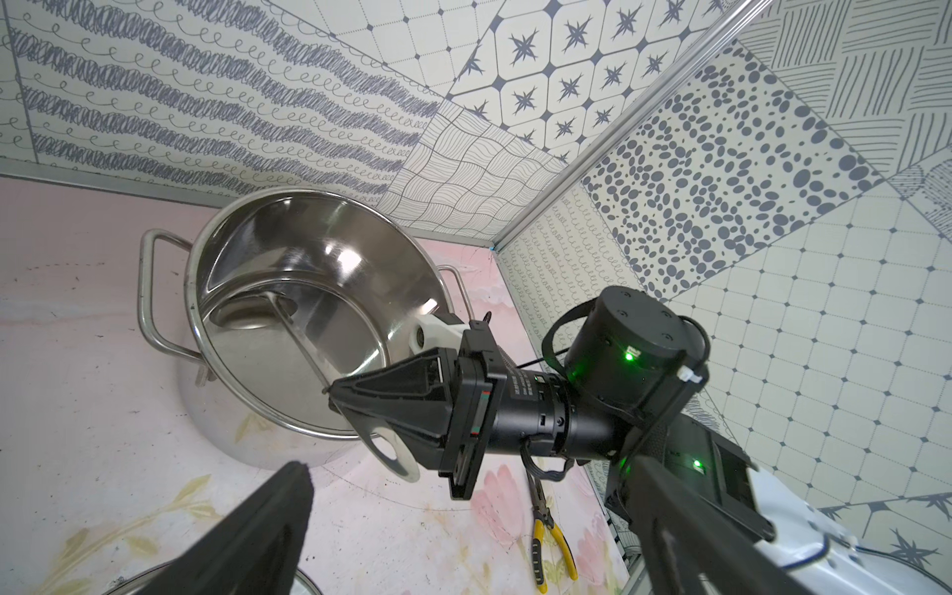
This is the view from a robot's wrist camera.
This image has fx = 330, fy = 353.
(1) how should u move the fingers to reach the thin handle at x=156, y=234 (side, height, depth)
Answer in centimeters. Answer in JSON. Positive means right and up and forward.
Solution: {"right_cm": -23.9, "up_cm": 0.9, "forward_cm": 18.2}
